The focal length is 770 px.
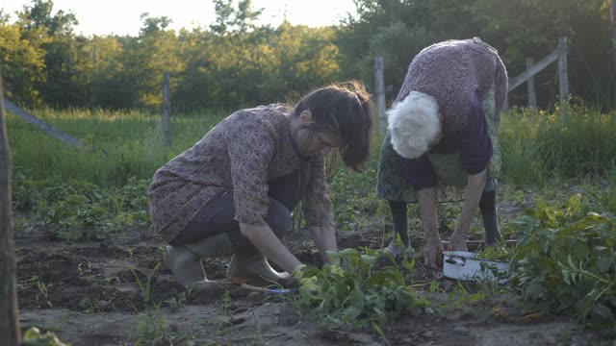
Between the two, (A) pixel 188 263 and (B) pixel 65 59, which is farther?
(B) pixel 65 59

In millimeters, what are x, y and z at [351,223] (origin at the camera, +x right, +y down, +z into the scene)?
(302, 348, 5289)

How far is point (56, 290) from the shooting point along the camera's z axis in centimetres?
363

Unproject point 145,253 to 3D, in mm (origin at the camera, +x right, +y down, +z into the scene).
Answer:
(-996, 494, 4715)

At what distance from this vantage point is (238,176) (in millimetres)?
3352

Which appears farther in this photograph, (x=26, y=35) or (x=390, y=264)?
(x=26, y=35)

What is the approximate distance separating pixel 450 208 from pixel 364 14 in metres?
17.9

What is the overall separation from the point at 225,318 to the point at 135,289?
101 centimetres

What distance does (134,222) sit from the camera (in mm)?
5652

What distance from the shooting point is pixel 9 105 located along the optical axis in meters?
9.20

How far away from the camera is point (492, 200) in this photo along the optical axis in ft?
13.8

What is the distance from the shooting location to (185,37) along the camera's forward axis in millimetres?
34125

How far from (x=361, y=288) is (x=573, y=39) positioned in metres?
16.5

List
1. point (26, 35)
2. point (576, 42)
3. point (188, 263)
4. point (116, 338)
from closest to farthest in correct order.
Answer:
1. point (116, 338)
2. point (188, 263)
3. point (576, 42)
4. point (26, 35)

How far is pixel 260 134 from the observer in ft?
11.2

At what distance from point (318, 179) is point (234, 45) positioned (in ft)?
86.6

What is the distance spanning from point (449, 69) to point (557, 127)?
411 cm

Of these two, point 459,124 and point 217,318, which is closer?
point 217,318

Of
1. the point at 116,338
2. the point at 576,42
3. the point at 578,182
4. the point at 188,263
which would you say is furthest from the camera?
the point at 576,42

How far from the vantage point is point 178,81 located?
28438mm

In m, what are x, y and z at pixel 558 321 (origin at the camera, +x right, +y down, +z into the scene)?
(0.93, 0.55, 2.83)

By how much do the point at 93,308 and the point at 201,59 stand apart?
2612 cm

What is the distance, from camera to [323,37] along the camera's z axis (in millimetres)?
33219
